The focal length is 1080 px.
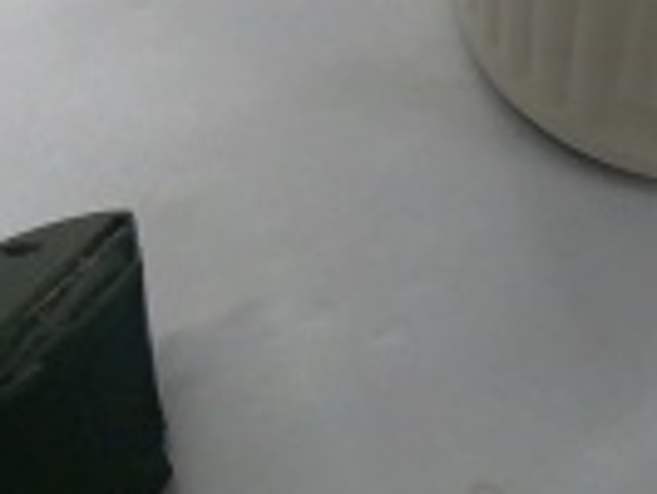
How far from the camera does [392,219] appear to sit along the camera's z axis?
0.114m

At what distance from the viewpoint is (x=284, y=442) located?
0.342 ft

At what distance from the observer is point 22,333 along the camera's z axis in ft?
0.253

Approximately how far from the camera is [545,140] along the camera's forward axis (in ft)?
0.381

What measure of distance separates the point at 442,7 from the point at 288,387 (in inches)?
1.94

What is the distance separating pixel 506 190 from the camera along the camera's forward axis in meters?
0.114

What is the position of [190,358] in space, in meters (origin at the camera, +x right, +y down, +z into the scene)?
(-0.013, 0.011, 0.110)

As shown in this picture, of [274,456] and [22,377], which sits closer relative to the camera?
[22,377]

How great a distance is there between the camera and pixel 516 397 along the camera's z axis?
4.05 inches

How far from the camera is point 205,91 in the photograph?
0.125 meters

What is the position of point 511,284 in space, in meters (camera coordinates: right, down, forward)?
(0.019, 0.004, 0.109)

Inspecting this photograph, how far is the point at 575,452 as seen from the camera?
99 millimetres

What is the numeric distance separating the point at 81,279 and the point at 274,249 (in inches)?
1.27

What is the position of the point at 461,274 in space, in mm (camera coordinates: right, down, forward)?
(14, 3, 110)

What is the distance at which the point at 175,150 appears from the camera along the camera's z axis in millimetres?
121

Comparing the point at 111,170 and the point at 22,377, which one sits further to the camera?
the point at 111,170

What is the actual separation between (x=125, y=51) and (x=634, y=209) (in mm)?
60

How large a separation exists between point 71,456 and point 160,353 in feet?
0.099

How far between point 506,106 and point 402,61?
1.3 centimetres
